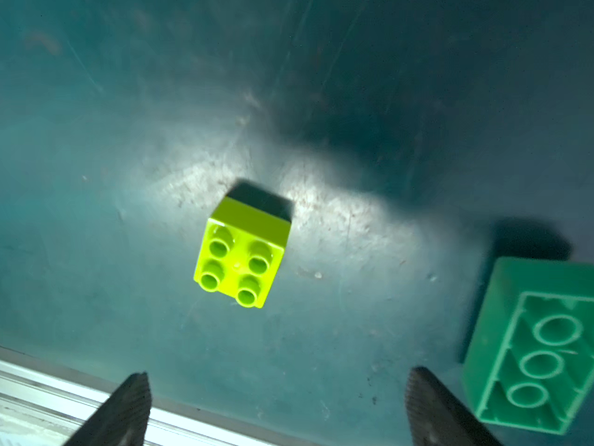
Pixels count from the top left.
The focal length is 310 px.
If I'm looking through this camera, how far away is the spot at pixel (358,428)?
about 7.6 inches
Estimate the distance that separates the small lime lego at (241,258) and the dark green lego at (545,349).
about 4.4 inches
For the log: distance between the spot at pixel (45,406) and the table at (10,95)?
about 8.8 inches
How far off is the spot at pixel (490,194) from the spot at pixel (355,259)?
about 2.1 inches
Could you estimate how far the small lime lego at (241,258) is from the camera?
about 4.9 inches
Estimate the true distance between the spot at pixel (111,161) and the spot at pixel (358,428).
about 7.5 inches
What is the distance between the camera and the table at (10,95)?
about 4.8 inches
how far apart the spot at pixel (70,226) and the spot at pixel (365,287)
about 5.8 inches
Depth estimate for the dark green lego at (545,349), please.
about 4.8 inches
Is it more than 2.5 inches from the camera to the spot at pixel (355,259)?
yes
